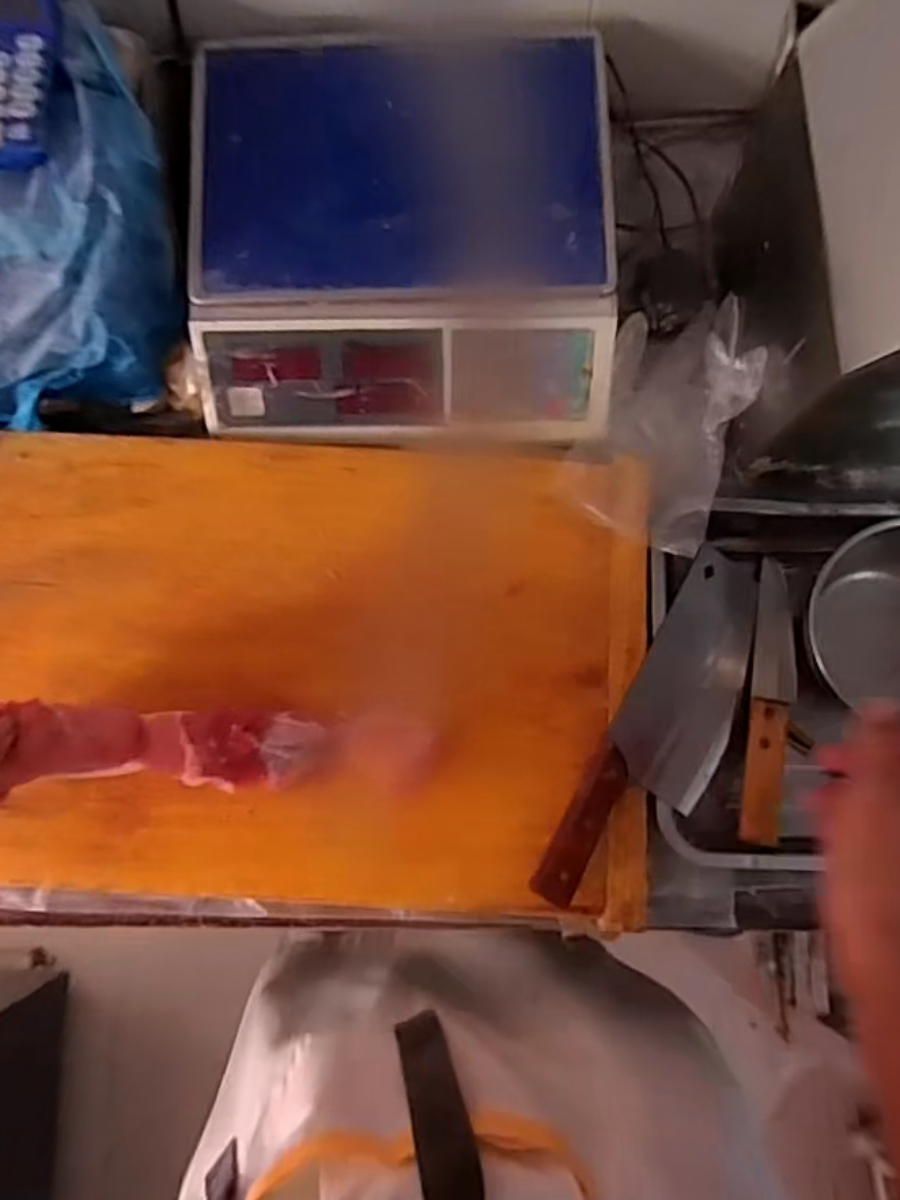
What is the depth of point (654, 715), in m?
0.582
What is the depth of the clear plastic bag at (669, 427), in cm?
63.6
